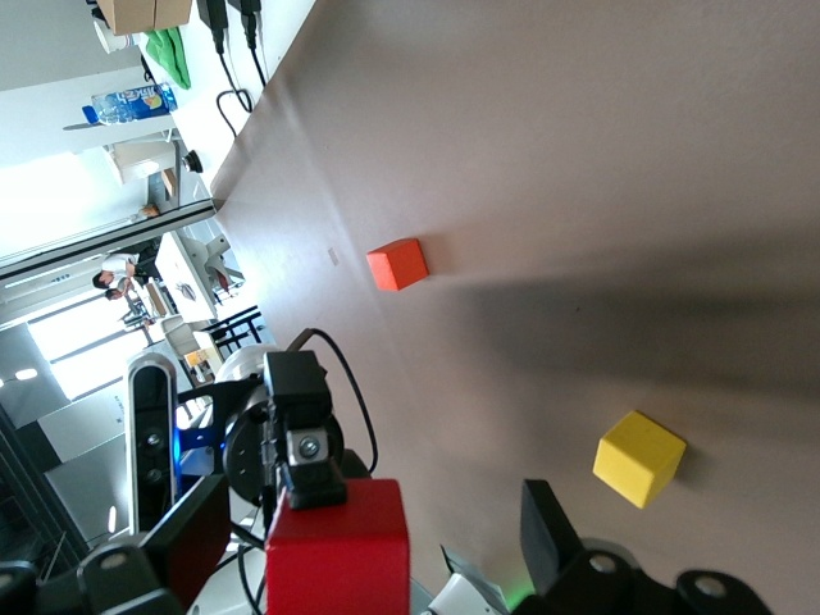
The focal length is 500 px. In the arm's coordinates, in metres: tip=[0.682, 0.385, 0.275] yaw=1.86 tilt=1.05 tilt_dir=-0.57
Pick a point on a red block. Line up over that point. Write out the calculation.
Red block: at (337, 557)
Where the gripper would land: (756, 222)
Gap right in the picture ≈ -0.010 m
Gap up in the picture ≈ -0.046 m
Picture right, in the arm's axes = (cos(yaw), sin(yaw)) = (cos(1.86), sin(1.86)) = (-0.285, 0.958)
Picture up, in the arm's axes = (-sin(yaw), cos(yaw)) = (-0.958, -0.285)
Move = gap right × picture right + gap up × picture up = -0.010 × (-0.285, 0.958) + (-0.046) × (-0.958, -0.285) = (0.047, 0.004) m
Target = tip + move = (0.682, 0.385) + (0.047, 0.004) = (0.729, 0.389) m
Length of the move = √(0.047² + 0.004²) = 0.047 m
Lined up before the move (within 0.02 m)? 0.047 ≥ 0.02, so no
